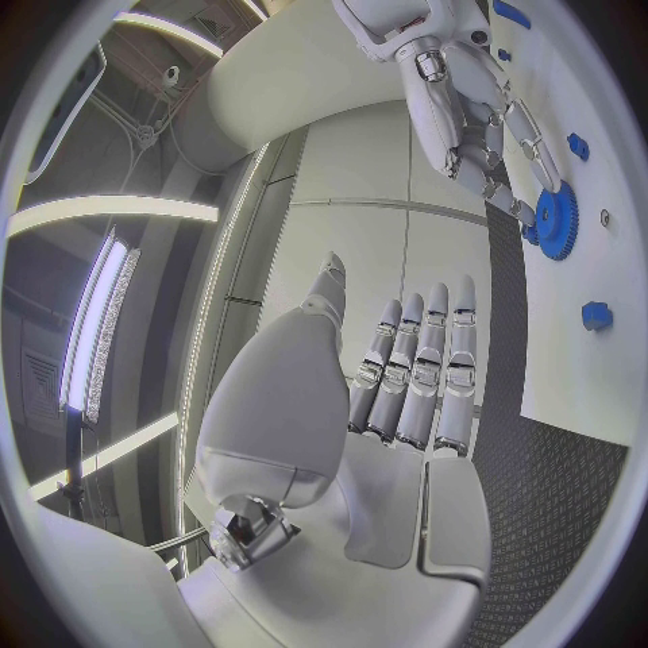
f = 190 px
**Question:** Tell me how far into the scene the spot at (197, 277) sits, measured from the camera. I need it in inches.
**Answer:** 57 in

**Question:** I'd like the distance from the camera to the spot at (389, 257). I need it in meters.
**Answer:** 0.89 m

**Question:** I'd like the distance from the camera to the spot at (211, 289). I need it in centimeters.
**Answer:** 144 cm

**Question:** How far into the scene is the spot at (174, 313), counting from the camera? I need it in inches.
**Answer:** 54 in

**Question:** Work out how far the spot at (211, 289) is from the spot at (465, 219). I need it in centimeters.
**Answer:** 190 cm

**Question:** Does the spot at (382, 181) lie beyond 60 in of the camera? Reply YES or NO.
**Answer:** NO

